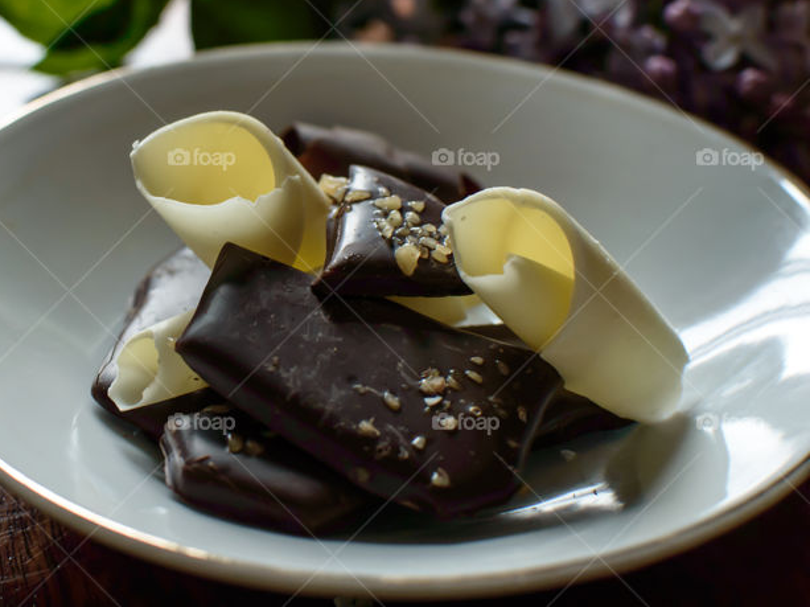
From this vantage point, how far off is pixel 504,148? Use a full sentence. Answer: The z-distance from the camera to pixel 504,148 is 31.5 cm.
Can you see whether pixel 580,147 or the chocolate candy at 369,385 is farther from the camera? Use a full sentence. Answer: Between the chocolate candy at 369,385 and pixel 580,147, the one that lies farther from the camera is pixel 580,147.
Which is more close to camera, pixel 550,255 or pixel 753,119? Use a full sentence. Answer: Comparing how far pixel 550,255 and pixel 753,119 are from the camera, the nearer is pixel 550,255.
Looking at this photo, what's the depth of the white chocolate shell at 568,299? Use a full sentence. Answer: Judging by eye, the white chocolate shell at 568,299 is 25.3 cm from the camera.
